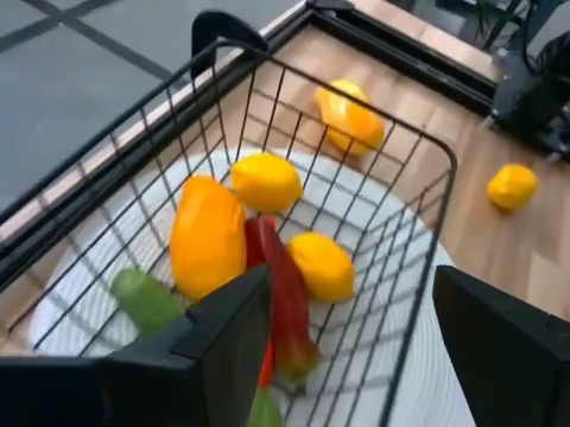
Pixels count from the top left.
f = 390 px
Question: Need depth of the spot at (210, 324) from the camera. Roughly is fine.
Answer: 7 centimetres

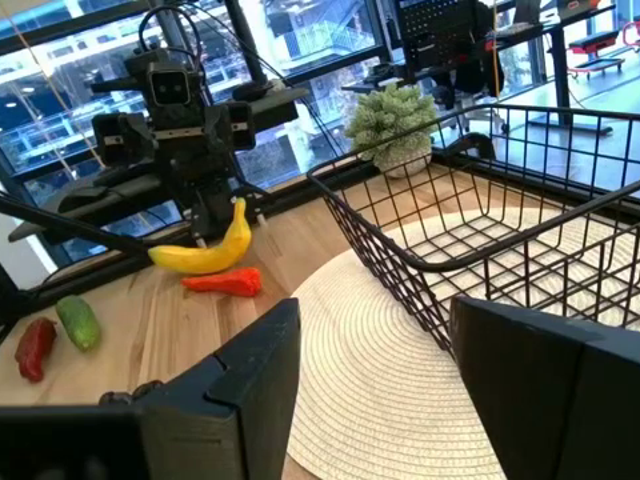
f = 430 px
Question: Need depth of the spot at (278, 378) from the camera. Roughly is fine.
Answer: 8 centimetres

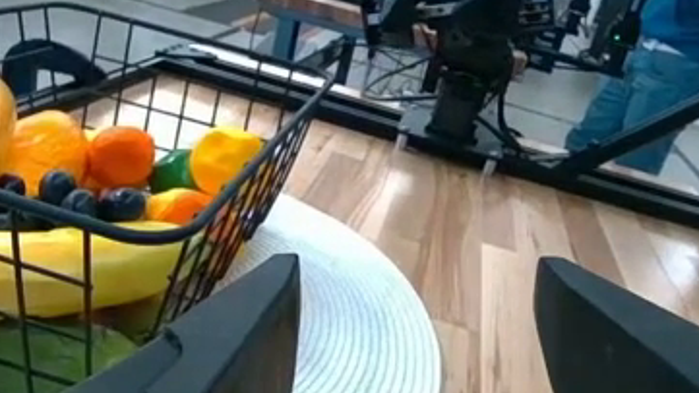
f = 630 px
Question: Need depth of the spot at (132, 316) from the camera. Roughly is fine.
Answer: 31 centimetres

